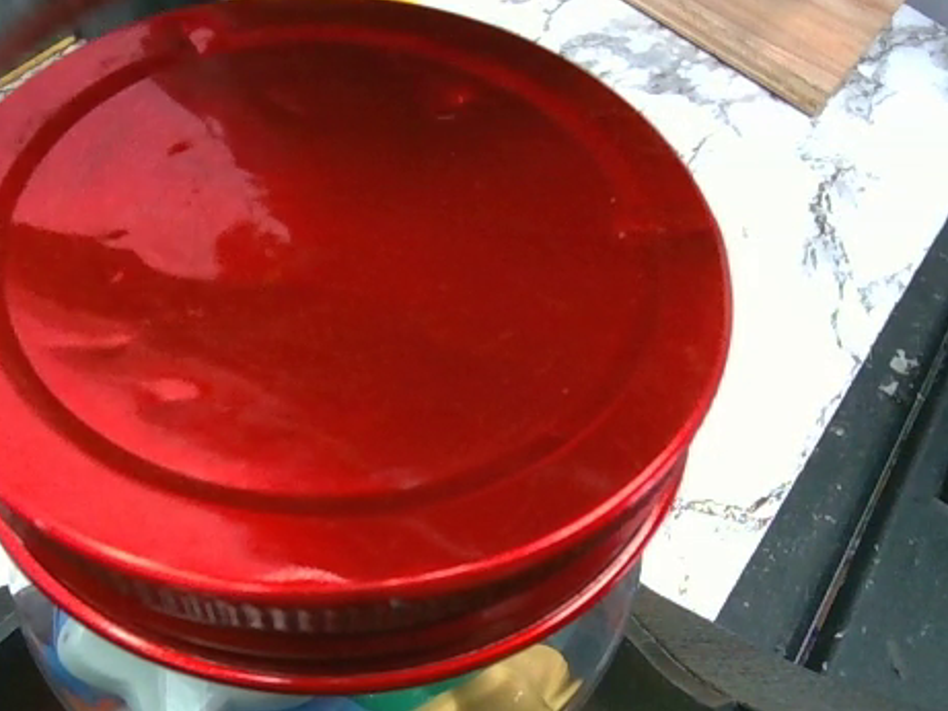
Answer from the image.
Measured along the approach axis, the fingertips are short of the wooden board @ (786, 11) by 33.5 cm.
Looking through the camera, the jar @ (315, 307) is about 5.8 cm away.
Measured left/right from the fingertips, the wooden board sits 21.3 cm to the right.
